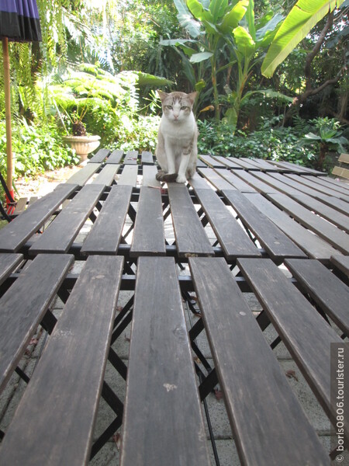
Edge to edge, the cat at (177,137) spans 17 cm.
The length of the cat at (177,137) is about 38 cm.
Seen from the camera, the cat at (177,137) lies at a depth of 162 cm.
